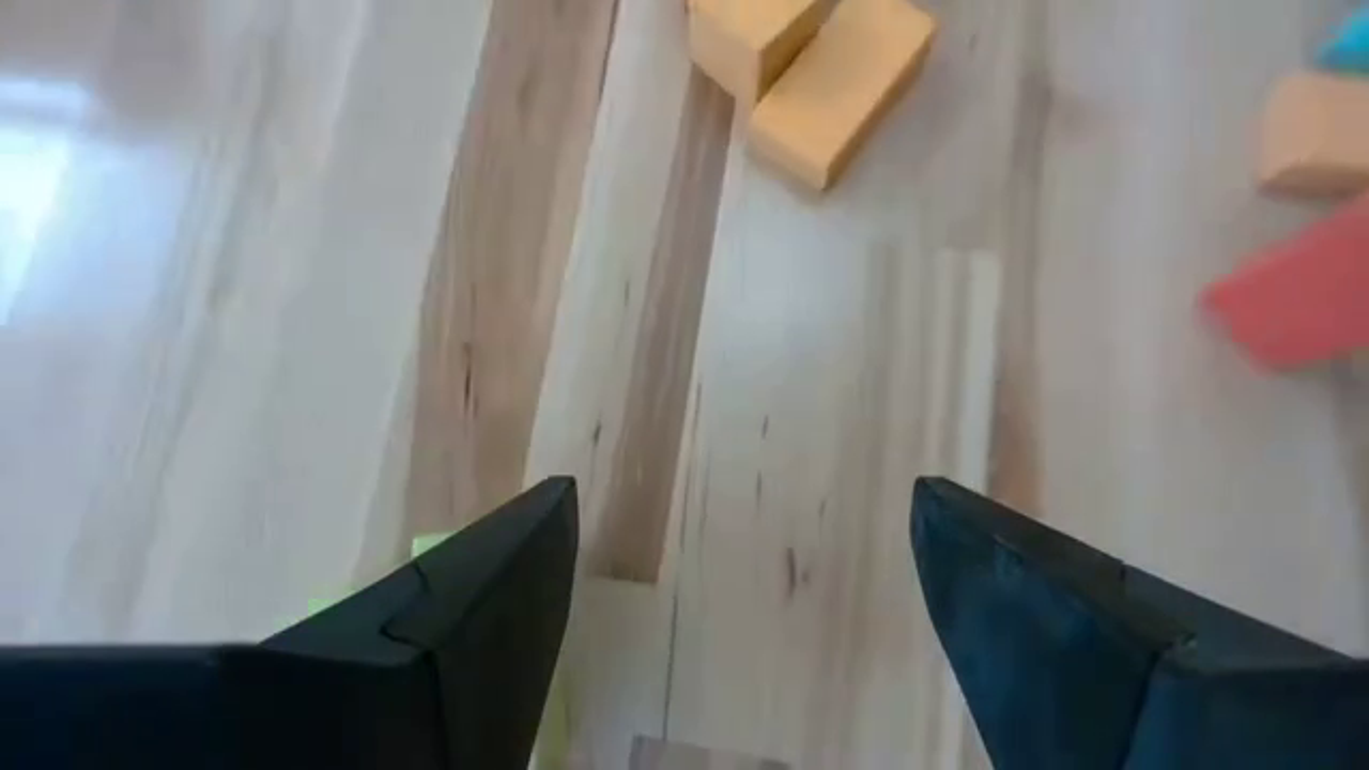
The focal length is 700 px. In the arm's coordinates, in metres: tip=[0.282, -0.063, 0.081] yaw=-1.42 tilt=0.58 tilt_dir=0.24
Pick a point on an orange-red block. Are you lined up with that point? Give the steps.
Orange-red block: pixel (1290, 306)
Going straight down, the gripper lands at: (743, 530)
Gap right in the picture ≈ 0.144 m
Gap up in the picture ≈ 0.056 m
Picture right, in the arm's axes = (cos(yaw), sin(yaw)) = (cos(-1.42), sin(-1.42)) = (0.150, -0.989)
Picture up, in the arm's axes = (-sin(yaw), cos(yaw)) = (0.989, 0.150)
Move = gap right × picture right + gap up × picture up = 0.144 × (0.150, -0.989) + 0.056 × (0.989, 0.150) = (0.077, -0.134) m
Goal = tip + move = (0.282, -0.063) + (0.077, -0.134) = (0.359, -0.197) m
Length of the move = √(0.077² + (-0.134)²) = 0.155 m
Lined up (within 0.02 m)? 0.155 ≥ 0.02, so no
